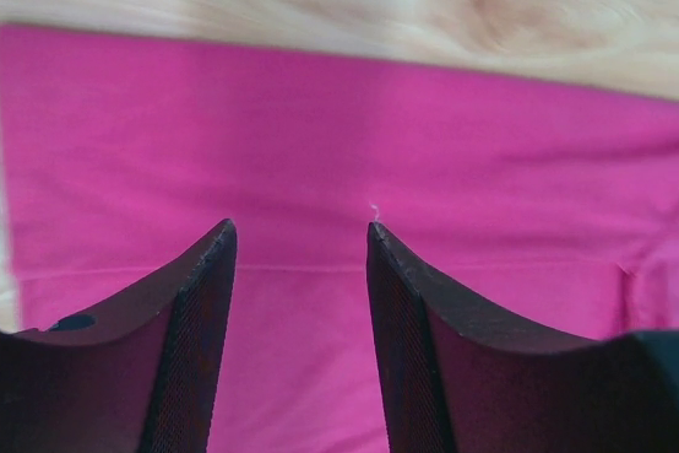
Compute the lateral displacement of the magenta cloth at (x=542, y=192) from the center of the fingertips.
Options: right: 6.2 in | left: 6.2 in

right: 6.2 in

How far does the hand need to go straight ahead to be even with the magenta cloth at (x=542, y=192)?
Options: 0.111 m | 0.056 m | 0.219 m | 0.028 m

0.111 m

